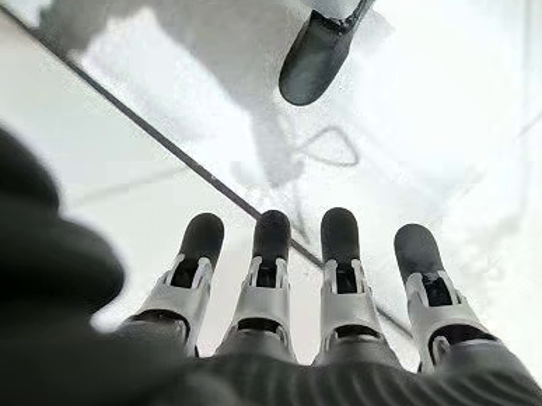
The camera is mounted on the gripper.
Q: Work out how far the spot at pixel 510,31 is from the camera's viewpoint. No need to be exact.
A: 52 cm
Q: Say the depth of the spot at pixel 520,310. No need to be exact.
A: 57 cm
Q: Tell me the distance between the camera and the spot at pixel 265,35. No need to be exact.
A: 57 cm
Q: How far apart, point to point, are the spot at pixel 510,31 and the spot at pixel 514,181? No need to be exact.
A: 18 cm
